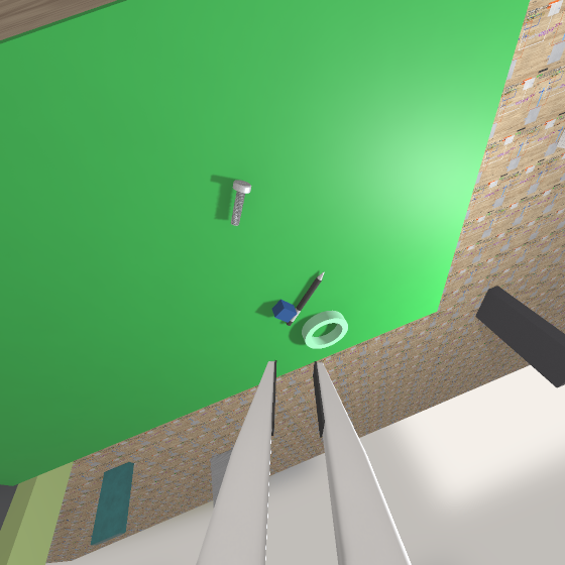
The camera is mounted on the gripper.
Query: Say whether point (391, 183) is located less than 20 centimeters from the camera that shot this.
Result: no
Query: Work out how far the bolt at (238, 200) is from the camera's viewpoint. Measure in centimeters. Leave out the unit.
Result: 33.0
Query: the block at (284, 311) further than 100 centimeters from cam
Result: no
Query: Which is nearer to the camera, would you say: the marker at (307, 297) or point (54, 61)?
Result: point (54, 61)
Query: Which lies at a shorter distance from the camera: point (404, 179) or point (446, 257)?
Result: point (404, 179)
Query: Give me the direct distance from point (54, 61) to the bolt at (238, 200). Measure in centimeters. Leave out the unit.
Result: 19.8
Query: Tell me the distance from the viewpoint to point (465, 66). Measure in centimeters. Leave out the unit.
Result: 31.8
